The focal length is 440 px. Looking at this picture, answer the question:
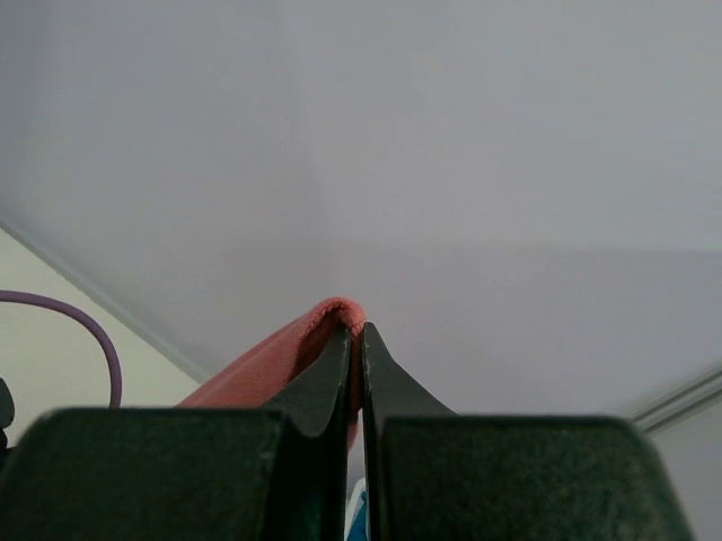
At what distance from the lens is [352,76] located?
57.2 cm

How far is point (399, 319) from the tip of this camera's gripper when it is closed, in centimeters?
56.3

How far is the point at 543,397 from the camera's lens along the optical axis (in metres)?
0.71

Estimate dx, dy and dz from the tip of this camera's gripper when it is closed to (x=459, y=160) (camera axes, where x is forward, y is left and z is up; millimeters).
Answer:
(438, -132, 164)

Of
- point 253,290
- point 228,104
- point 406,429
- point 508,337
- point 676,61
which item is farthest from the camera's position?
point 253,290

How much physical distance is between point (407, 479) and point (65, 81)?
818mm

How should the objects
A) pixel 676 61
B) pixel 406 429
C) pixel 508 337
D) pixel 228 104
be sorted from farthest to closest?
pixel 508 337, pixel 228 104, pixel 676 61, pixel 406 429

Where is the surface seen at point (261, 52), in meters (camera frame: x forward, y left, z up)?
(0.583, 0.135, 0.290)

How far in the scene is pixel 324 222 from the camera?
0.66 metres

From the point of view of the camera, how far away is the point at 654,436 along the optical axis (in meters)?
0.66

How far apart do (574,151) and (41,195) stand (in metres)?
0.83

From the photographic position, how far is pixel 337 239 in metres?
0.67

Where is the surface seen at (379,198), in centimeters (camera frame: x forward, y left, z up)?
(63.1, -2.4, 10.2)

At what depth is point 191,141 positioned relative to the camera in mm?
650

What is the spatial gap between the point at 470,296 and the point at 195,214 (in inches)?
17.62

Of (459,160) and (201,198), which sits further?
(201,198)

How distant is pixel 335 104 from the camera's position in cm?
59.0

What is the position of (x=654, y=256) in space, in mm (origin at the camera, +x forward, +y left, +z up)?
(585, -391, 18)

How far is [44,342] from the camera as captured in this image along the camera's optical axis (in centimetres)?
67.4

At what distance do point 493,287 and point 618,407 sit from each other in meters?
0.29

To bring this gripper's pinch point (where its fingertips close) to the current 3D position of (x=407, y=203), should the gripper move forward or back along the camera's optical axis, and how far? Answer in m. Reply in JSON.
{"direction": "forward", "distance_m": 0.476}

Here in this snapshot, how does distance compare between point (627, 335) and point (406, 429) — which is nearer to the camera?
point (406, 429)

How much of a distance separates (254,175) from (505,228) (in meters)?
0.37

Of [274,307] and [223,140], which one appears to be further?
[274,307]

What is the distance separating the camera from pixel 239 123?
627mm

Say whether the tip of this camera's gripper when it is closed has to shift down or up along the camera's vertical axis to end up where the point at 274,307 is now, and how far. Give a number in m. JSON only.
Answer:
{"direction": "down", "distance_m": 0.044}

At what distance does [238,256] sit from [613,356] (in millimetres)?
598
